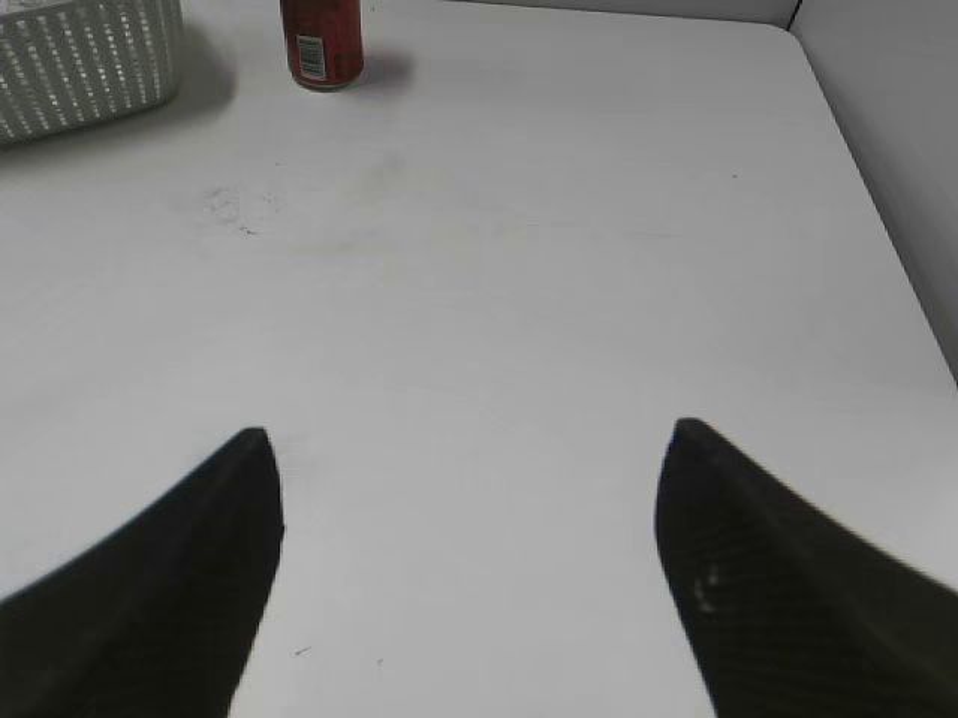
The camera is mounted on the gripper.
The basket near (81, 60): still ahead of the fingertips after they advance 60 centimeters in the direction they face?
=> no
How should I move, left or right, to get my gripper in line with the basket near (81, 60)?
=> Left, judging by the image.
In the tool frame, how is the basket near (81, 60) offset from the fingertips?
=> Shift 22.5 centimeters to the left, 3.8 centimeters up and 37.2 centimeters forward.
